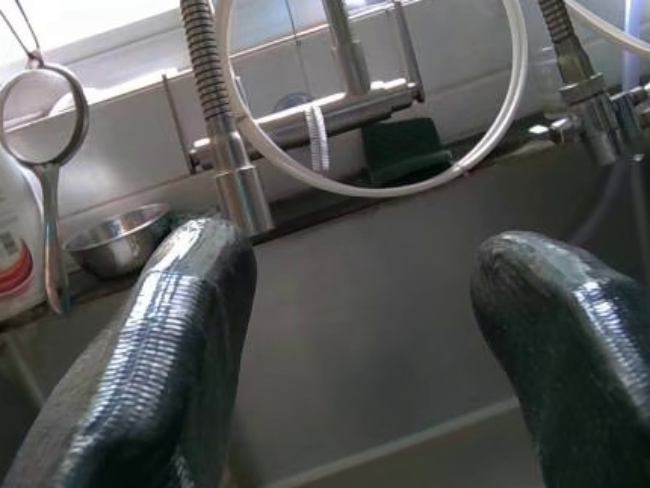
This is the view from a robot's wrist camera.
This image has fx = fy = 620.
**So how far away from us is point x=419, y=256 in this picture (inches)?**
19.4 inches

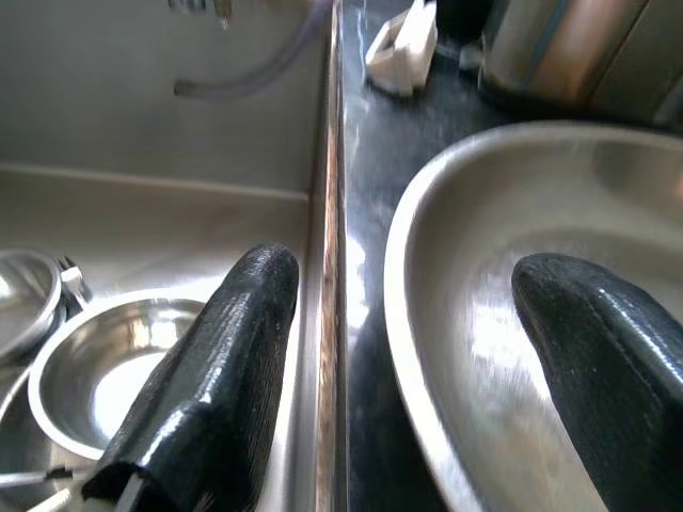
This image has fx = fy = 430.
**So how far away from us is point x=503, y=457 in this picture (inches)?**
4.1 inches

